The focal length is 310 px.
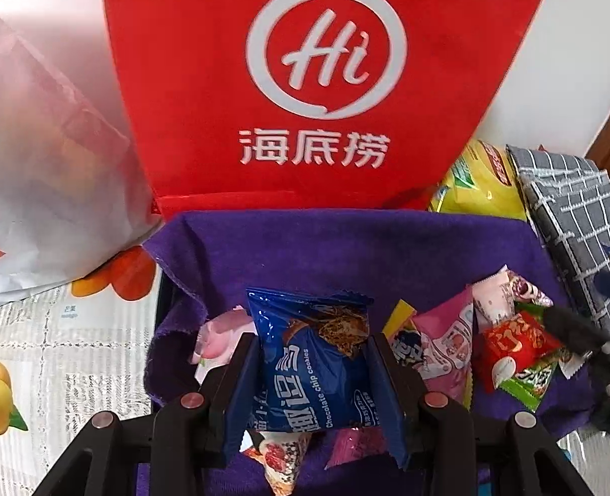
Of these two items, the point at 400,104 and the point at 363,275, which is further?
the point at 363,275

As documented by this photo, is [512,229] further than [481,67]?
Yes

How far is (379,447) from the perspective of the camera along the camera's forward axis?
14.4 cm

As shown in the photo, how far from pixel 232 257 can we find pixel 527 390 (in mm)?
253

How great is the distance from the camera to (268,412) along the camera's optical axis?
3.81 inches

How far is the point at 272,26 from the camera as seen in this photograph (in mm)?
122

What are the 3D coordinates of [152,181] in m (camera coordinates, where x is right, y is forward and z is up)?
(-0.105, 0.191, 0.047)

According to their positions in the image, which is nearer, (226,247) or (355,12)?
(355,12)

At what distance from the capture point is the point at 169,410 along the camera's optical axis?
0.066 m

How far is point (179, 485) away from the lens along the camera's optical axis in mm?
43

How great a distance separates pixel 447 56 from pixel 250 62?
0.355ft

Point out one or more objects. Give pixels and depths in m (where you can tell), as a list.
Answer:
- fruit-print tablecloth (16, 365)
- blue chocolate chip cookie packet (313, 365): 0.102 m
- red packet (514, 346): 0.166 m
- purple cloth-lined tray (343, 251): 0.242 m

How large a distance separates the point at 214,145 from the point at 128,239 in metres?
0.116

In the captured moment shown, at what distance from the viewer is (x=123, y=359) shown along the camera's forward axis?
0.182 meters

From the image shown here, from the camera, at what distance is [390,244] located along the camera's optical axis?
24.7 centimetres

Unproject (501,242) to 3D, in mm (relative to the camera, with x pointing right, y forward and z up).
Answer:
(187, 253, 7)

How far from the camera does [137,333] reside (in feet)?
0.638

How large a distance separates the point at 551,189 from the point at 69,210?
0.473 meters
